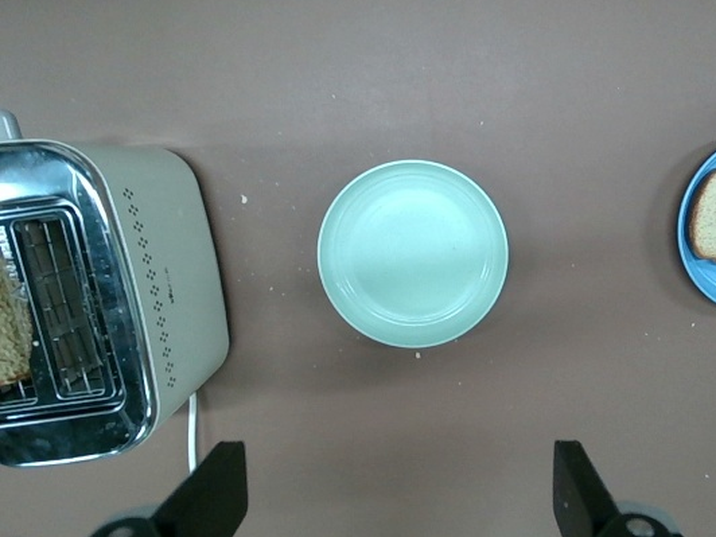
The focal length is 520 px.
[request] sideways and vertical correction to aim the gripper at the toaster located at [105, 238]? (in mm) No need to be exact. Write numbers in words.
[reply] Left: two hundred thirty-one millimetres and up: fifty-five millimetres.
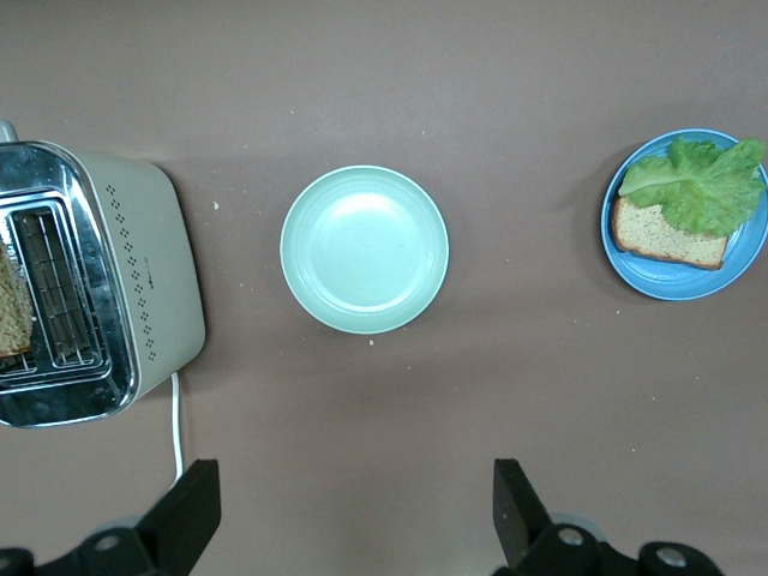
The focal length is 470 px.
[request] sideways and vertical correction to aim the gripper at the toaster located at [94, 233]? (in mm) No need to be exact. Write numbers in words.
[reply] Left: two hundred thirty-eight millimetres and up: ninety-two millimetres.
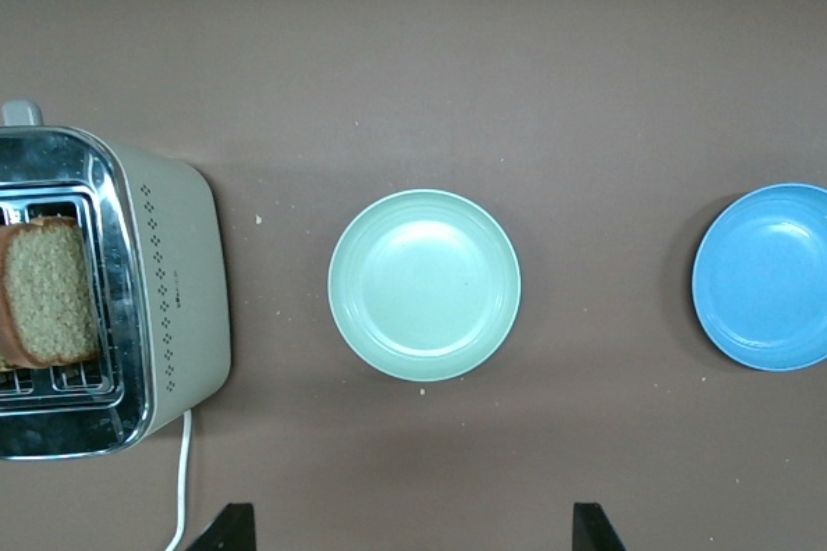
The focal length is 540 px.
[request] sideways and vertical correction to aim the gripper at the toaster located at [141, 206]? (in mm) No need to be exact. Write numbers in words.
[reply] Left: two hundred twenty-seven millimetres and up: one hundred twenty millimetres.
